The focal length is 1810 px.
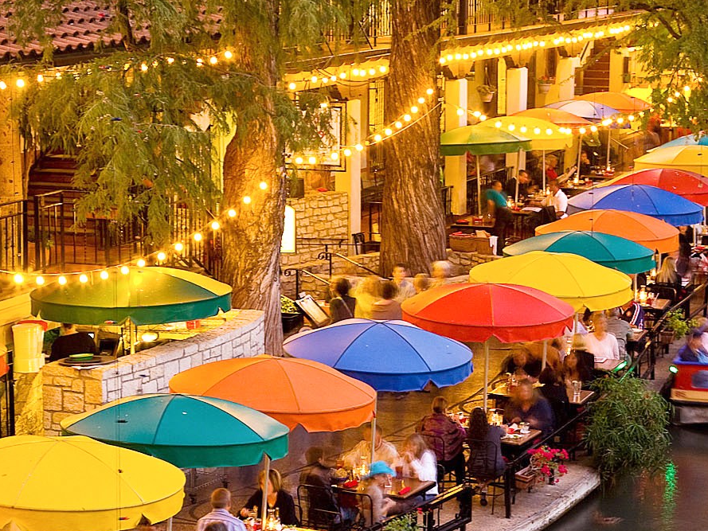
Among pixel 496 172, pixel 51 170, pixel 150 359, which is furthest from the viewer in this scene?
pixel 496 172

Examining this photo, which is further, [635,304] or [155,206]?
[635,304]

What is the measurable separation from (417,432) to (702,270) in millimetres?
12411

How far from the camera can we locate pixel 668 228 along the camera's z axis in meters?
25.7

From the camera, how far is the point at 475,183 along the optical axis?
127 feet

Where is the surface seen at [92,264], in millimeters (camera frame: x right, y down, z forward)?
(-3066, 2, 21792)

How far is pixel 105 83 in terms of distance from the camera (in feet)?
59.8

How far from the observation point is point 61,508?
41.3 ft

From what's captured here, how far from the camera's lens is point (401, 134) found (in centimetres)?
2794

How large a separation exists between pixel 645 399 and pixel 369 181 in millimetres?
14178

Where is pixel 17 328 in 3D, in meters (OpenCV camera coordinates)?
(-3.50, 0.67, 19.34)

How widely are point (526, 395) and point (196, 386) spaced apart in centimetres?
499

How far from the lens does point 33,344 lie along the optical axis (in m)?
19.5

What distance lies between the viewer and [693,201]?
98.6 feet

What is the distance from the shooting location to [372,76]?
1196 inches

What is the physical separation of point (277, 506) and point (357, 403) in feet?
3.90

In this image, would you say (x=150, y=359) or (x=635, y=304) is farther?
(x=635, y=304)

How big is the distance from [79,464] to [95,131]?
5.50m

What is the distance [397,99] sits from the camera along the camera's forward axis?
92.0 feet

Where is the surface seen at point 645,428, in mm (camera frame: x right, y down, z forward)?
(3340, 1868, 20563)

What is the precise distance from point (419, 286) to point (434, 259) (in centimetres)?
114

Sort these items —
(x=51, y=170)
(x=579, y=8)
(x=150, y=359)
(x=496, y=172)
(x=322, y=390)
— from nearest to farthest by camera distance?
(x=322, y=390), (x=150, y=359), (x=51, y=170), (x=579, y=8), (x=496, y=172)

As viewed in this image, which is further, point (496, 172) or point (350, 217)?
point (496, 172)
